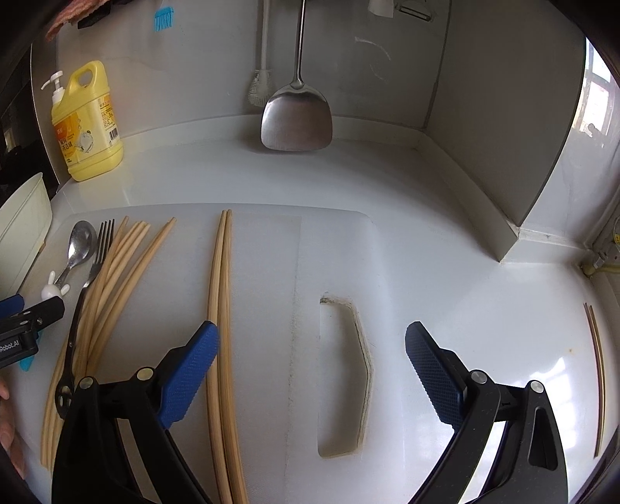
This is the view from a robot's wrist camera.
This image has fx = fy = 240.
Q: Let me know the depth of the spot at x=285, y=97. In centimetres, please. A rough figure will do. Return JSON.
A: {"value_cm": 25}
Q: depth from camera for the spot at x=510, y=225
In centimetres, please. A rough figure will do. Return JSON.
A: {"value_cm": 18}
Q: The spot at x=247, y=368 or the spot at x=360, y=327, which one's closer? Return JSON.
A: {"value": "spot at x=247, y=368"}
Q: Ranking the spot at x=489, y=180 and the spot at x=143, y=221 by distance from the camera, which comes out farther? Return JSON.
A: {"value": "spot at x=489, y=180"}
